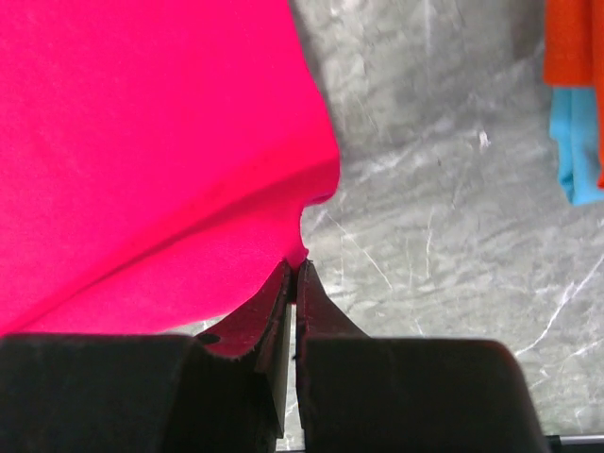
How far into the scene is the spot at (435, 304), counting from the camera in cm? It's roughly 23 cm from the lens.
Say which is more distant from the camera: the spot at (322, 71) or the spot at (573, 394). Probably the spot at (573, 394).
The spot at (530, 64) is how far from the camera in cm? I'd say 15 cm.
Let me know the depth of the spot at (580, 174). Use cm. I'd say 16 cm.
